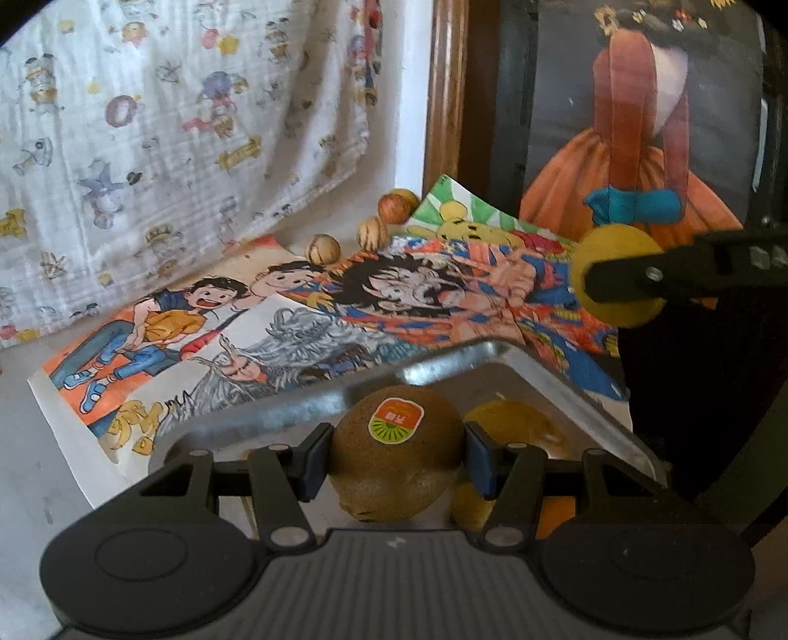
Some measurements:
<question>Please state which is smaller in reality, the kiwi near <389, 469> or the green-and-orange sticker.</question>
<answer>The green-and-orange sticker.</answer>
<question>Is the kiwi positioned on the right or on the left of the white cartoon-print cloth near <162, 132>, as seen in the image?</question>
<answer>Right.</answer>
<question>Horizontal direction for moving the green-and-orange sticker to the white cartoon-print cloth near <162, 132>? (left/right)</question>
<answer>Left.</answer>
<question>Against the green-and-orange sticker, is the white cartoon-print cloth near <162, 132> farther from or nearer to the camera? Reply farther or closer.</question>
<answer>Farther.</answer>
